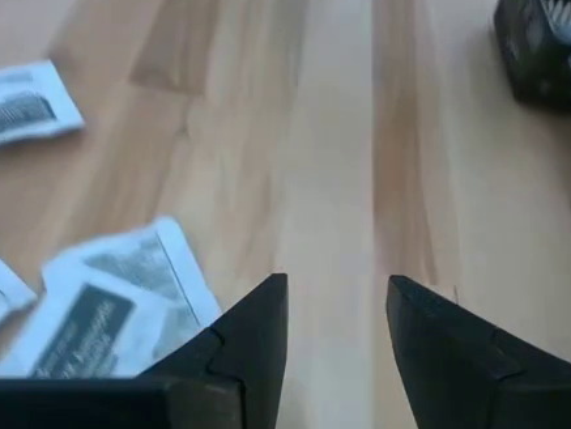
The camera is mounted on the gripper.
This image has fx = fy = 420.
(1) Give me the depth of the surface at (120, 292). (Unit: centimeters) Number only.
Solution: 16
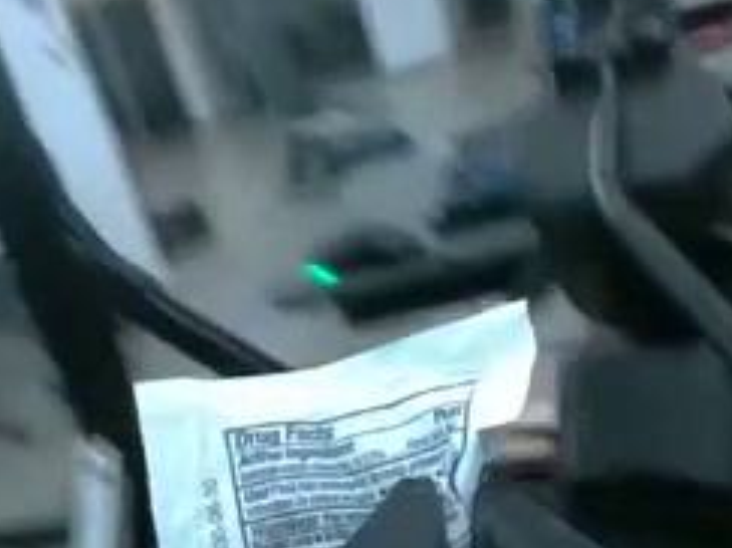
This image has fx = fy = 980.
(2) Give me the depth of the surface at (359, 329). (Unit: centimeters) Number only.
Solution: 94
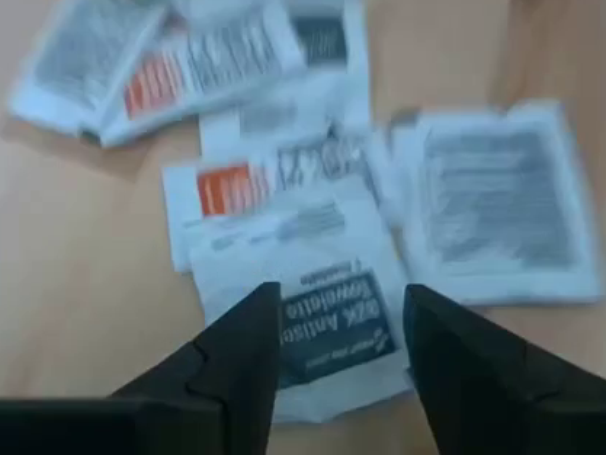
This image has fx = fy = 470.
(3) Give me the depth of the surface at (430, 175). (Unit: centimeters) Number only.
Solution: 13
